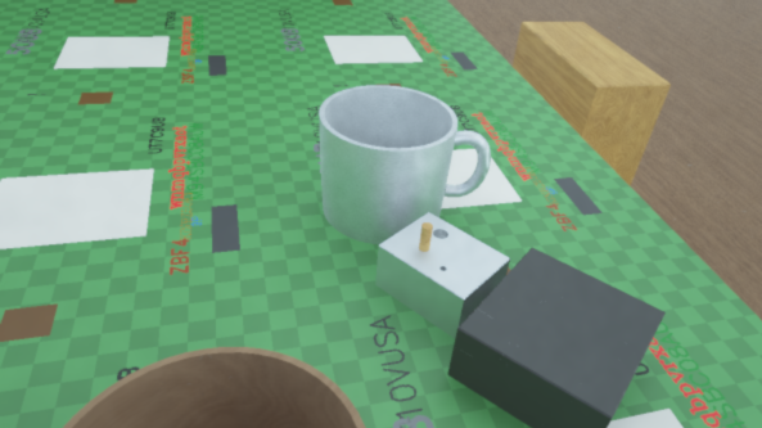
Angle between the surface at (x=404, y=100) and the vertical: 0 deg
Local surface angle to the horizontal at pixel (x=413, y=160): 90 deg
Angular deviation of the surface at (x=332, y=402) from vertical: 1 deg
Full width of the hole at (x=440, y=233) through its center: 1.0 centimetres
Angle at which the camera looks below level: 37 deg
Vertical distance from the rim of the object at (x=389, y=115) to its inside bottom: 7.5 centimetres
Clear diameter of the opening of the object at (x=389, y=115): 9.0 centimetres
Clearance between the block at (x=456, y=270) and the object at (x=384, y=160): 1.1 centimetres
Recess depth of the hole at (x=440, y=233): 0.4 centimetres
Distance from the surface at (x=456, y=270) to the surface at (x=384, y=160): 8.5 centimetres
